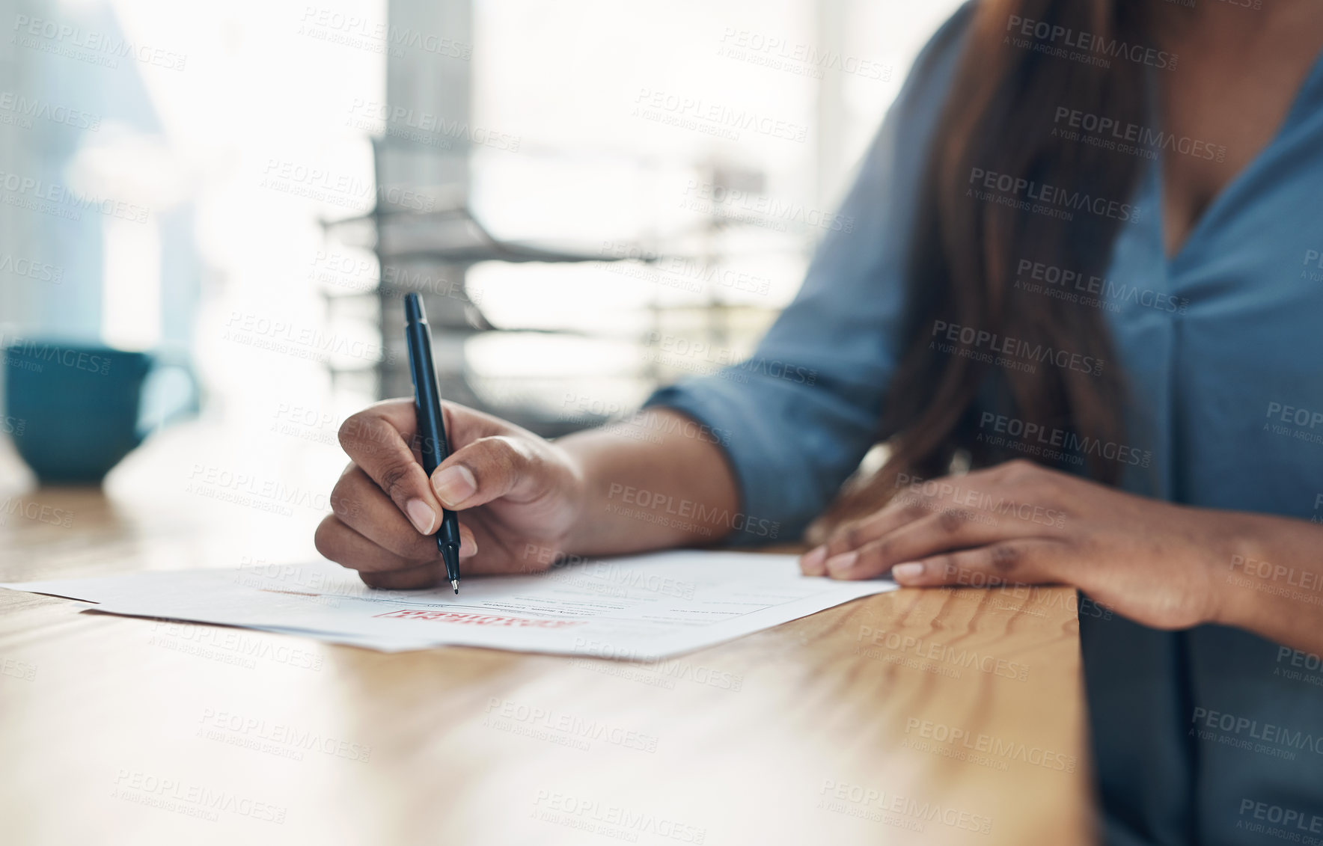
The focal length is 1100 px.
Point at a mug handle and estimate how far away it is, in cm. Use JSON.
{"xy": [167, 403], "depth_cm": 76.7}
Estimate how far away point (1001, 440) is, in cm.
66.7
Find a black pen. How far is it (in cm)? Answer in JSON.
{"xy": [432, 423], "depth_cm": 44.1}
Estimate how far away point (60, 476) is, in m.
0.76
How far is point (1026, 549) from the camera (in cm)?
44.2
